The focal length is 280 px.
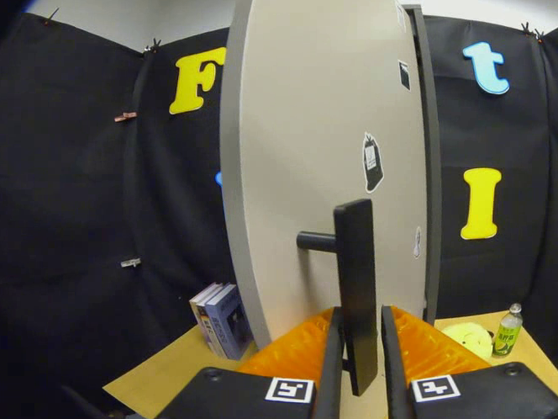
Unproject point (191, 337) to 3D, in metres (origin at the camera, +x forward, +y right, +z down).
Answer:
(0.824, -0.338, 0.494)

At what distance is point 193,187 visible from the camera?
40.69 inches

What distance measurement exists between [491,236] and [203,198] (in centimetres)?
107.6

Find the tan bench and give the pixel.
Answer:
(163, 379)

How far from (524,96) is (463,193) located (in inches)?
19.82

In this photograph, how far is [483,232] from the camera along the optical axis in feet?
2.538

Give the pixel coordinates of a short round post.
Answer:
(315, 242)

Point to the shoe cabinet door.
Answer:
(315, 155)

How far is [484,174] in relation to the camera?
28.87 inches

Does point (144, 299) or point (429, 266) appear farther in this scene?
point (144, 299)

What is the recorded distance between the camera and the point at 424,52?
0.302 m

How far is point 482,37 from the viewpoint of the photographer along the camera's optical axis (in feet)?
2.022

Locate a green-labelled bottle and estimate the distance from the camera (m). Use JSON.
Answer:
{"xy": [508, 330], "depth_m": 0.423}

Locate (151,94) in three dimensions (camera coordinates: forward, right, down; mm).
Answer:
(1047, -617, -548)

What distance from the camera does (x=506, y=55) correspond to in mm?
594

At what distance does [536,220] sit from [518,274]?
0.874 feet

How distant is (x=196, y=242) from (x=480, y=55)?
4.401 feet

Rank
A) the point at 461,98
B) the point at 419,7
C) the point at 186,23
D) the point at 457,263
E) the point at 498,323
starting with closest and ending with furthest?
the point at 419,7 < the point at 498,323 < the point at 461,98 < the point at 457,263 < the point at 186,23

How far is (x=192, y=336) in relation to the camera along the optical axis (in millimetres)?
828

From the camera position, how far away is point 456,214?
79.8 centimetres

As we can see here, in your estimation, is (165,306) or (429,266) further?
(165,306)
